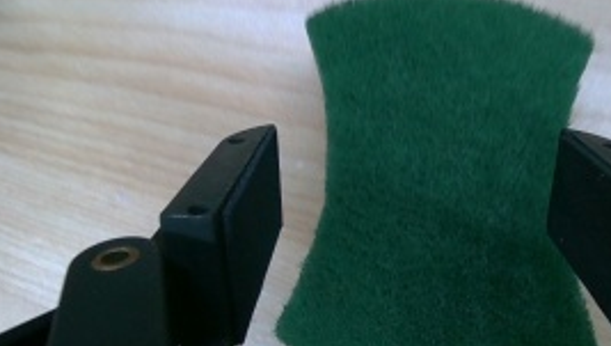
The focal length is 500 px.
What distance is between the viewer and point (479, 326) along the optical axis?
0.110 m

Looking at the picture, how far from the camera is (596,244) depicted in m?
0.081

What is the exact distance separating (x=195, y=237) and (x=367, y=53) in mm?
78

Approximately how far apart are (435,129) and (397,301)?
4.2 centimetres

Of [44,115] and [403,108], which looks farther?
[44,115]

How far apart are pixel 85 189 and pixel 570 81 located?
145 mm

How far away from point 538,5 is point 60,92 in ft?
0.507

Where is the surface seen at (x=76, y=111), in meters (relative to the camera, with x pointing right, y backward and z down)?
(-0.071, -0.166, -0.020)

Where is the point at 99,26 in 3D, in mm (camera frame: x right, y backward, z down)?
(-66, -169, -48)

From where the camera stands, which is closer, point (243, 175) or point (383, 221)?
point (243, 175)

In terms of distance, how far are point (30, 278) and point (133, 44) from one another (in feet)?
0.252

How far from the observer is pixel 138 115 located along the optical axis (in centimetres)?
16.3

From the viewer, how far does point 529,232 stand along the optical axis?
0.113 m

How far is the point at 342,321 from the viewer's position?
0.118 m

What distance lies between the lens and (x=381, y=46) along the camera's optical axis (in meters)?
0.130

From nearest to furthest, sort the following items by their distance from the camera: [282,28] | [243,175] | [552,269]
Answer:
[243,175] → [552,269] → [282,28]

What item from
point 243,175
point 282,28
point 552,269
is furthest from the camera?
point 282,28

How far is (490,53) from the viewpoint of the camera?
122mm

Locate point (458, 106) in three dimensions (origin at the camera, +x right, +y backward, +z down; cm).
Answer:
(3.8, -12.0, -1.7)

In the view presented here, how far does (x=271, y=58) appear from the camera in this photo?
159mm

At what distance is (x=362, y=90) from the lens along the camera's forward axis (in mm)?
130

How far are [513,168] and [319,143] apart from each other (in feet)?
0.197

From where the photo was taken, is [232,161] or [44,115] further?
[44,115]
